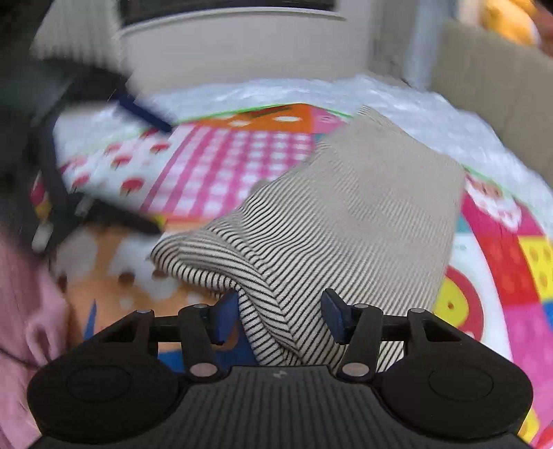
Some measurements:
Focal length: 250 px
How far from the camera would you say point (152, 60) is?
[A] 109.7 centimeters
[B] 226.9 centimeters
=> [A] 109.7 centimeters
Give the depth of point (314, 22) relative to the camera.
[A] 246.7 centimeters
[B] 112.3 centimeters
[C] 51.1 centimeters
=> [B] 112.3 centimeters
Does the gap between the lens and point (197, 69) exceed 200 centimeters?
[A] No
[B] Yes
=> [A] No
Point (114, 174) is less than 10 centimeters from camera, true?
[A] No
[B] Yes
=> [A] No
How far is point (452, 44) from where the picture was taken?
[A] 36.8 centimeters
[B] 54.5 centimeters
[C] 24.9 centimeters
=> [B] 54.5 centimeters
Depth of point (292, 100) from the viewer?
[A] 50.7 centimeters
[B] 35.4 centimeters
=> [A] 50.7 centimeters
